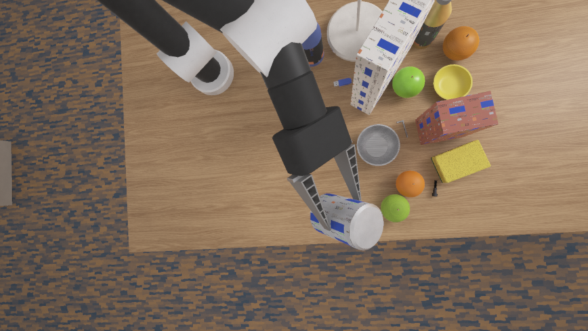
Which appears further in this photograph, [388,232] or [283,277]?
[283,277]

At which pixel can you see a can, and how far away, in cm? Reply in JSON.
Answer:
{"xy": [350, 221], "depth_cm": 44.1}

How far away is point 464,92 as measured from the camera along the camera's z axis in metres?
0.69

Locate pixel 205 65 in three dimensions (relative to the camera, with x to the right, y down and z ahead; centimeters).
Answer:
(-21.0, -23.6, 69.4)

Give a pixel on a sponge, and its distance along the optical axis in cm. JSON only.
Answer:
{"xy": [461, 161], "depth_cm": 66.6}

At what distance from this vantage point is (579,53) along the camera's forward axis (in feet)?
2.19

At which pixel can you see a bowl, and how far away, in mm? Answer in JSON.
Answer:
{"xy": [453, 81], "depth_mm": 703}

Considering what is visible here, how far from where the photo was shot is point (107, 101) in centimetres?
189.0

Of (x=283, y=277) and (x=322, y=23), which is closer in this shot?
(x=322, y=23)

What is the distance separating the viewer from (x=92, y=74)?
6.293ft

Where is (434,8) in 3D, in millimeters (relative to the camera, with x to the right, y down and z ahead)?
(279, -310, 581)

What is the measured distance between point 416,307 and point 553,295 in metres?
0.64

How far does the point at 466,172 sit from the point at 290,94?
490 millimetres

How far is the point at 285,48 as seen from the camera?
37.7cm

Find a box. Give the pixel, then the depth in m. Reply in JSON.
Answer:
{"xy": [457, 118], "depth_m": 0.549}

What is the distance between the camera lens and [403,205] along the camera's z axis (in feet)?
2.16

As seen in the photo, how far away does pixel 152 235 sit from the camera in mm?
812

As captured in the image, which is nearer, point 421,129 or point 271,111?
point 421,129

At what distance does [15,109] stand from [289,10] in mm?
2517

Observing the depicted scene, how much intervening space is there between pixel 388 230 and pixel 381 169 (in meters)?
0.15

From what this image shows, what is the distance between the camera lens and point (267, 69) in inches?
15.20
